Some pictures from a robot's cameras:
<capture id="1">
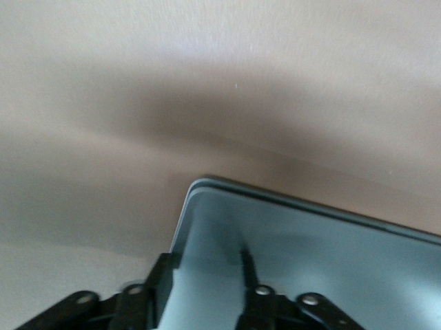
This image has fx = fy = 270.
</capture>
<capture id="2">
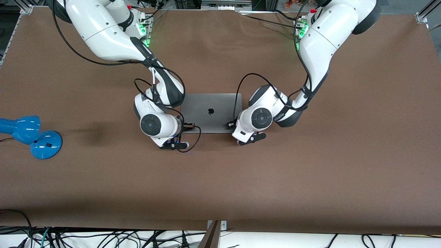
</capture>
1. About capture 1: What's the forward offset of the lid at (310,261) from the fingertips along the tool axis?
0.5 inches
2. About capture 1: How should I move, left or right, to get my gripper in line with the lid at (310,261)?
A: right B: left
A
